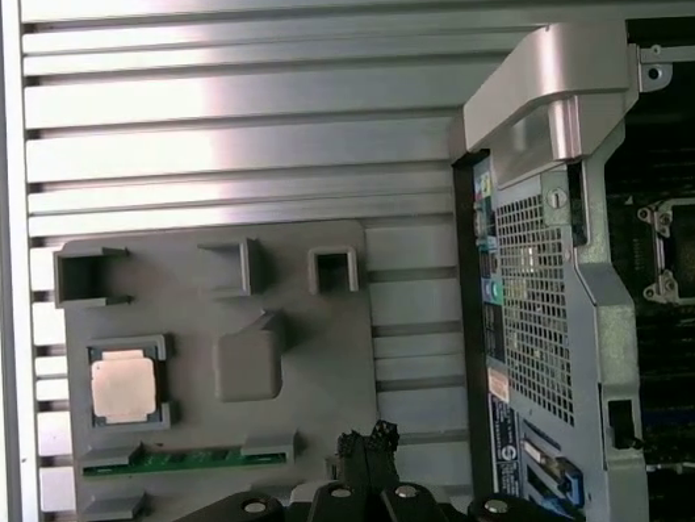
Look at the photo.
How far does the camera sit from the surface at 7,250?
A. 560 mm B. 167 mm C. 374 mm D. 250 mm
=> C. 374 mm
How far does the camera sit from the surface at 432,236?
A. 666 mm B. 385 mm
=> B. 385 mm
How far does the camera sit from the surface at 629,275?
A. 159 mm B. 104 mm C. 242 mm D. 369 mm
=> D. 369 mm
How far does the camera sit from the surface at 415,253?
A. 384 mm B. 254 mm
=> A. 384 mm
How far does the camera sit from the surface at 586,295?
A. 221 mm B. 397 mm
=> A. 221 mm
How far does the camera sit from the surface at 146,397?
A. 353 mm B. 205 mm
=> A. 353 mm
